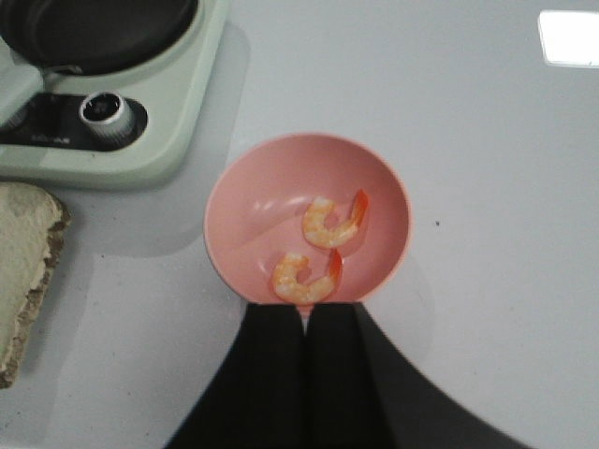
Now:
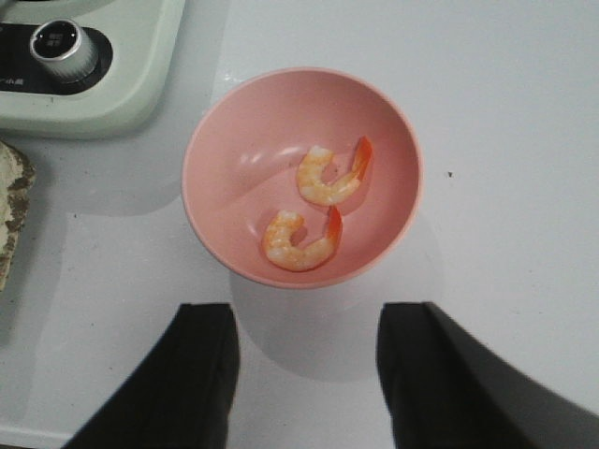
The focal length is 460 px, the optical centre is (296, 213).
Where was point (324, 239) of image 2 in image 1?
[326, 278]
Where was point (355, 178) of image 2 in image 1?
[353, 224]
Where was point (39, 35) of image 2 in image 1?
[89, 103]
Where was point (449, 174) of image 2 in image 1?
[437, 223]
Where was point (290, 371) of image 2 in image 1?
hidden
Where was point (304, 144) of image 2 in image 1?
[309, 195]
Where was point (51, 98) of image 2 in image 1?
[93, 154]
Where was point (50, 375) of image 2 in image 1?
[73, 402]
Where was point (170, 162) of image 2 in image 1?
[190, 210]
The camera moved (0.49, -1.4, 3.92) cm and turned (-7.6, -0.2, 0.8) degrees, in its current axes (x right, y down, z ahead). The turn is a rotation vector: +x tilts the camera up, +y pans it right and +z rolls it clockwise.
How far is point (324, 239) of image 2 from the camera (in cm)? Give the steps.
Match in image 1: (326, 278)
Lens distortion: small
With the camera's turn undone = (326, 278) rotated by (7.6, 0.2, -0.8) degrees = (328, 216)
Shift in y = 216 − 239 = -23 px
Pixels from centre = 216 − 213 = 3 px
Depth = (focal length × move down − pixels from centre × move ahead) ÷ shift = (460 × (-1.4) − 3 × 3.92) ÷ (-23) = (-644 − 11.76) ÷ (-23) = -655.76 ÷ (-23) = 28.5 cm
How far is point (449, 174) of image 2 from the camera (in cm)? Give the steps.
Match in image 1: (437, 223)
Lens distortion: small
With the camera's turn undone = (437, 223) rotated by (7.6, 0.2, -0.8) degrees = (439, 160)
Shift in y = 160 − 174 = -14 px
Pixels from centre = 160 − 213 = -53 px
Depth = (focal length × move down − pixels from centre × move ahead) ÷ shift = (460 × (-1.4) − (-53) × 3.92) ÷ (-14) = (-644 − (-207.76)) ÷ (-14) = -436.24 ÷ (-14) = 31.2 cm
